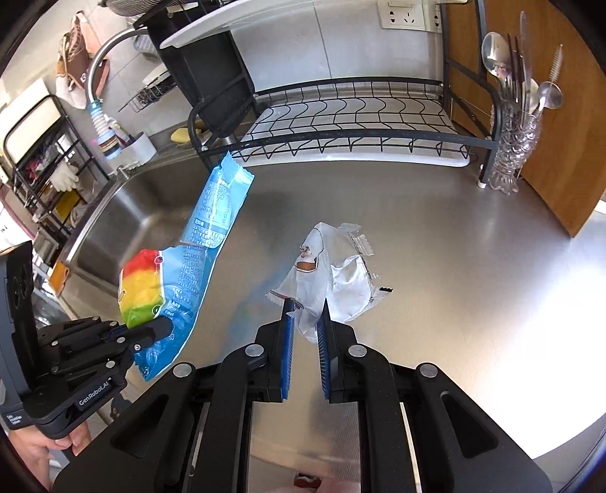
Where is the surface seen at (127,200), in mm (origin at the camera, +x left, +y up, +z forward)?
(601, 168, 626)

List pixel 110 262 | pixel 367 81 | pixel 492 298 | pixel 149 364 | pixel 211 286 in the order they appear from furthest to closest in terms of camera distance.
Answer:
pixel 110 262
pixel 367 81
pixel 211 286
pixel 492 298
pixel 149 364

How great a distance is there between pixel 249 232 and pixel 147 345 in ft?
0.58

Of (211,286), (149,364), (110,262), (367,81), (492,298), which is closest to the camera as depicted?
(149,364)

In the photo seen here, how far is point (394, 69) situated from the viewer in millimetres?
324

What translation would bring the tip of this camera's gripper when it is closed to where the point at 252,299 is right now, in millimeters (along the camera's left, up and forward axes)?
(50, -13, 96)

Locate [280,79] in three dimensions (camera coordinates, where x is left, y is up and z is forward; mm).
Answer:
(45, 358, 396)

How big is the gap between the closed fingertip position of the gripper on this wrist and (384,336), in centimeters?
8.9

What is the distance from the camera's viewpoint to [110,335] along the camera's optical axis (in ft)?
0.40

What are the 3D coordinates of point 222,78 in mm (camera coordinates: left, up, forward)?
(139, 298, 310)

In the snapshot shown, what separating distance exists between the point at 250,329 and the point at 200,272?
0.08 metres

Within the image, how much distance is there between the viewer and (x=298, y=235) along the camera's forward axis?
0.26m

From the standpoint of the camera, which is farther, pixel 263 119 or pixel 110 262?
pixel 110 262

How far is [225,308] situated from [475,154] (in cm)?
35.8

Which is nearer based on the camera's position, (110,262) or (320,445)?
(320,445)

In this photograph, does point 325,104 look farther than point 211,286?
Yes

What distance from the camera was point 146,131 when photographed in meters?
0.56

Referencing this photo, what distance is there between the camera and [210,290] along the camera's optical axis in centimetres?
24.2

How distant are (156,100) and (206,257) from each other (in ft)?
1.45

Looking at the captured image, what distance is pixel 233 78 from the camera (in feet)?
1.11

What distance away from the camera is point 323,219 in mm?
259

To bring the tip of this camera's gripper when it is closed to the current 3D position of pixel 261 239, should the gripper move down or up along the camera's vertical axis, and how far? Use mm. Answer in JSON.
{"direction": "up", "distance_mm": 48}

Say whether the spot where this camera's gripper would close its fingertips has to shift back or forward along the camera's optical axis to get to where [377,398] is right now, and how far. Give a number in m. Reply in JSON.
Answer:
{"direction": "back", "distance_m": 0.077}

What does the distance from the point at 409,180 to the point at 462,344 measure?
8.00 inches

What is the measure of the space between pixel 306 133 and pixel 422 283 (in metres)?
0.20

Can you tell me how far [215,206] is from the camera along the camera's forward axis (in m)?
0.15

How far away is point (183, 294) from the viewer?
15.5cm
